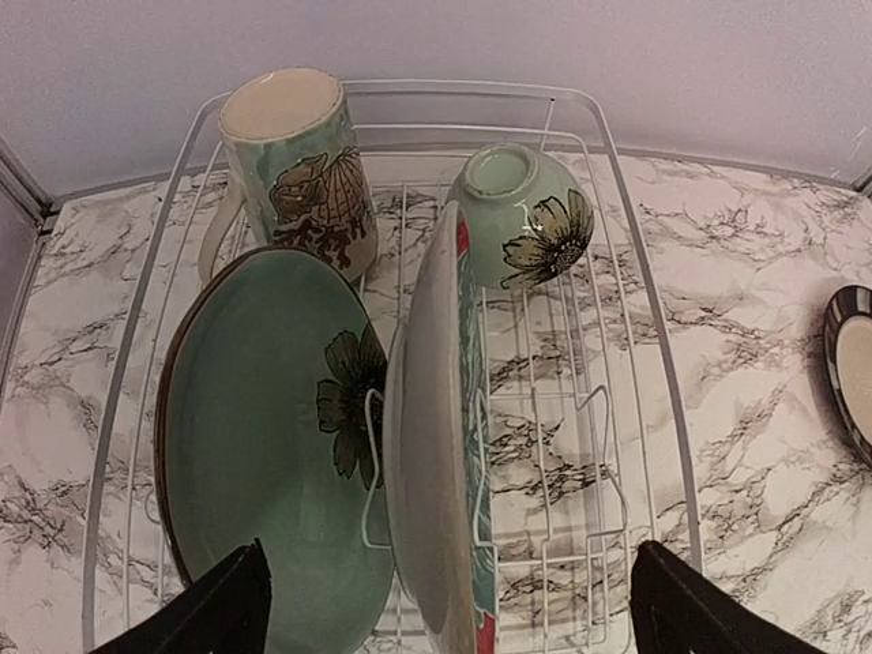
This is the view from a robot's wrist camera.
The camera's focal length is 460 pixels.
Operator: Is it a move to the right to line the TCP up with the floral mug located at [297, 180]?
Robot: no
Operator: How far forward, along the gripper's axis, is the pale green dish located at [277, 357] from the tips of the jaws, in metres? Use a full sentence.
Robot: The forward distance from the fingertips along the gripper's pointing direction to the pale green dish located at [277, 357] is 0.114 metres.
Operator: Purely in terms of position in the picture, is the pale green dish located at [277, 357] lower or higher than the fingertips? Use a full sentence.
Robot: The pale green dish located at [277, 357] is higher in the picture.
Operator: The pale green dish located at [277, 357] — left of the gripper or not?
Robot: yes
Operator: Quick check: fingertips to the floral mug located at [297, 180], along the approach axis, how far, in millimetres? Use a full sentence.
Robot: The axial distance from the jaws to the floral mug located at [297, 180] is 187 millimetres.
